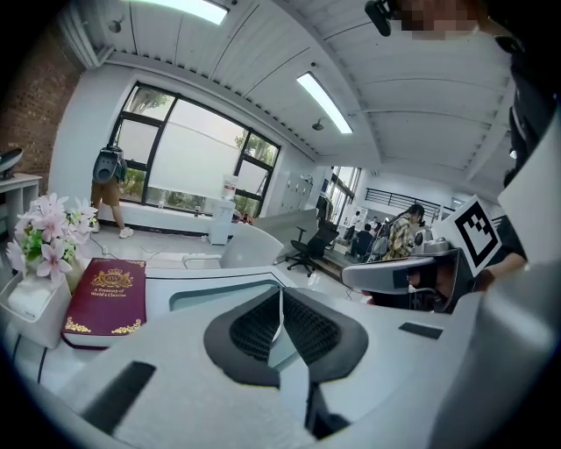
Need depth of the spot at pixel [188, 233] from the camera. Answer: 2281 millimetres
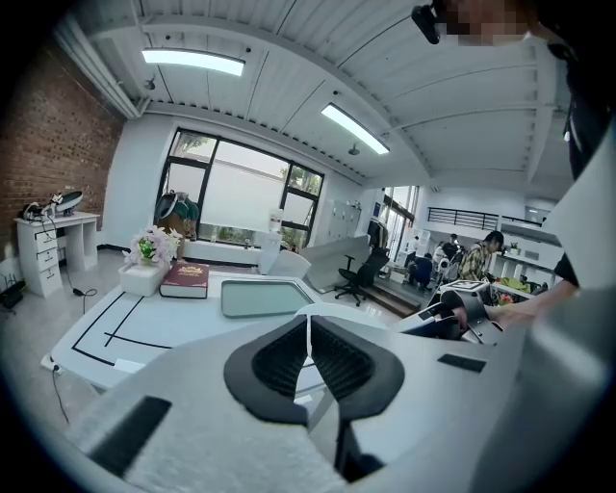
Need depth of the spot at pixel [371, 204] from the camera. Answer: 4295 millimetres
